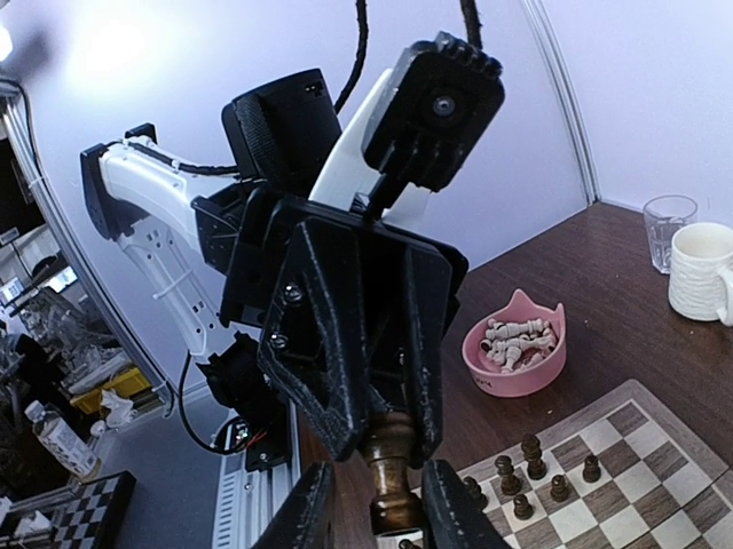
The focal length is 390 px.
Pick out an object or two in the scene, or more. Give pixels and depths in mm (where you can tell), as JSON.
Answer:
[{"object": "glass", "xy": [663, 221]}, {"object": "white mug", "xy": [701, 272], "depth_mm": 323}]

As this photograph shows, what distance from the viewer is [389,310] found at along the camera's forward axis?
140mm

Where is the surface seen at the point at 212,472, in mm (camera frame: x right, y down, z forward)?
(-232, 292, 478)

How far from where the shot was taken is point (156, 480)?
49.7 centimetres

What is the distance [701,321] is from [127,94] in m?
0.907

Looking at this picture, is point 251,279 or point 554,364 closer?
point 251,279

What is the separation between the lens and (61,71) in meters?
0.473

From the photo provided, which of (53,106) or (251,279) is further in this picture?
(53,106)

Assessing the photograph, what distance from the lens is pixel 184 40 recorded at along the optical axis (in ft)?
1.710

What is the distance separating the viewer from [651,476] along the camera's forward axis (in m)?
0.224

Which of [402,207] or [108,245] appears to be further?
[108,245]

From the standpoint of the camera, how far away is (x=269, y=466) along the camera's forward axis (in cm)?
45.0

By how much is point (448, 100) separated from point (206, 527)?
0.518 m

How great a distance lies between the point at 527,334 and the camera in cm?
45.2

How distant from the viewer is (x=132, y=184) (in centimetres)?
32.1

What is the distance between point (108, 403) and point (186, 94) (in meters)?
0.702

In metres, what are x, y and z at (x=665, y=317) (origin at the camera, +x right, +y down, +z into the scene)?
(0.363, 0.057, 0.384)

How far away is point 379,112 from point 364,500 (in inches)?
14.84
